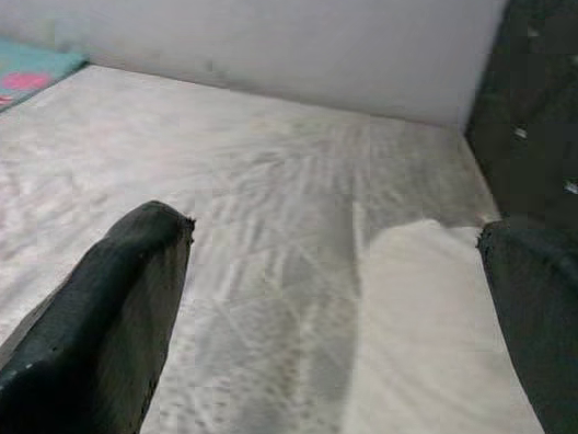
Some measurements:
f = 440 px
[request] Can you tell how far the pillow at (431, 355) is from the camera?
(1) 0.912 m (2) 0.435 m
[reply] 2
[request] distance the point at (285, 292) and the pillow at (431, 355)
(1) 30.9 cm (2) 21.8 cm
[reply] 1
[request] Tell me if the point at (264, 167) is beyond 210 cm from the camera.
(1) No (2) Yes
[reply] 1
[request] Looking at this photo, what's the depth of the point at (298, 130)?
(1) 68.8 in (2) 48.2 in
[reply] 2
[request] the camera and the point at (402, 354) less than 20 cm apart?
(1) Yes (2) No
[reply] 2
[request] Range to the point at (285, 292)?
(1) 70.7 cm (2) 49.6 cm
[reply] 1
